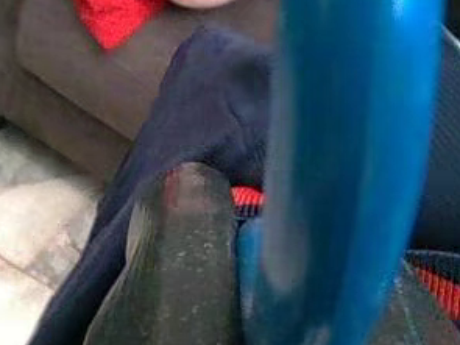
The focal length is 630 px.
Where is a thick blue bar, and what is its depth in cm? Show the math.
Position in the image: (345, 67)
Edges: (275, 75), (437, 86)
Size in the image = sqrt((437 - 275)^2 + (86 - 75)^2) = 162 px
Actual size ≈ 1.2 cm
Depth = focal length * actual size / size in the image = 630 * 1.2 / 162 = 4.7 cm
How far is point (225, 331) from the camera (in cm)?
6.0
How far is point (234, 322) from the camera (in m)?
0.062
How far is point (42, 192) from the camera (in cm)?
105.8
